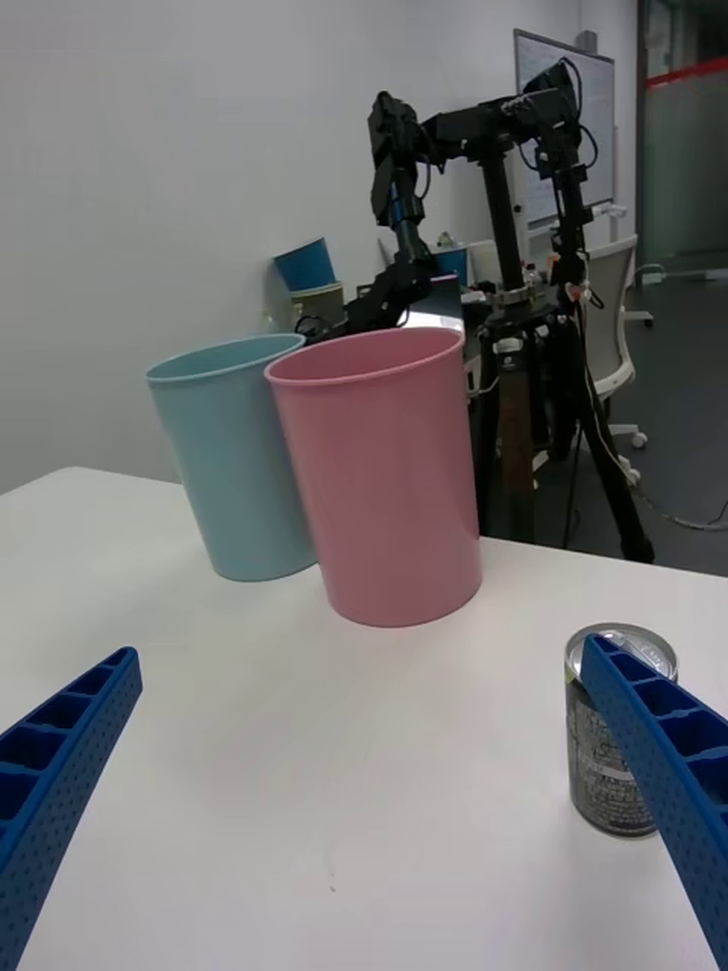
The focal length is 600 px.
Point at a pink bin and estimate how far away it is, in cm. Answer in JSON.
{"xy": [379, 449], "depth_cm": 43.3}
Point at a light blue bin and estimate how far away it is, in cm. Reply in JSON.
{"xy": [220, 419], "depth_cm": 53.8}
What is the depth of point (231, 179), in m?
1.94
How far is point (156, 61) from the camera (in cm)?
168.8
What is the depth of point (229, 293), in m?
1.97
